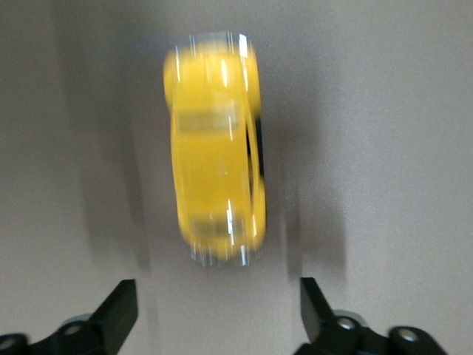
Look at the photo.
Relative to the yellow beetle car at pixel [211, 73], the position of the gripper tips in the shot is lower.
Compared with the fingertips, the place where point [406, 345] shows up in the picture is lower.
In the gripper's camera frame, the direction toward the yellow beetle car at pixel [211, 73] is up.
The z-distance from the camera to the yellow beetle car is 11.1 cm.
